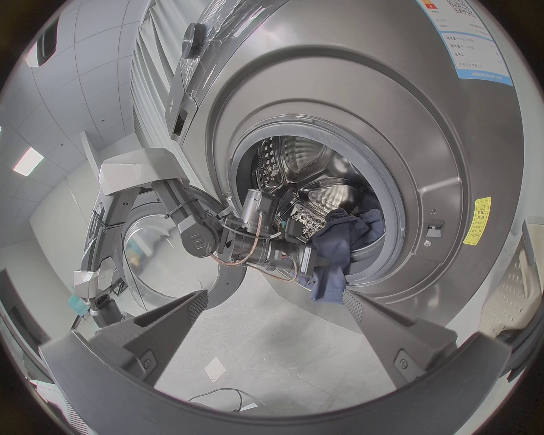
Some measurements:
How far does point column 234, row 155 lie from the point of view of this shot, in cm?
Around 23.9 centimeters.
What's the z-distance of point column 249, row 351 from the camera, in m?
0.465 meters from the camera.
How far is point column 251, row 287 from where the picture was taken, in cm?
Approximately 78.6 centimeters.
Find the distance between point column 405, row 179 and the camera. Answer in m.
I'd say 0.108 meters.
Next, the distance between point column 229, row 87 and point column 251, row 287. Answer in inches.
It comes to 33.8 inches.
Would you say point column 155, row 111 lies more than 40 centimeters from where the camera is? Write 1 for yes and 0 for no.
1
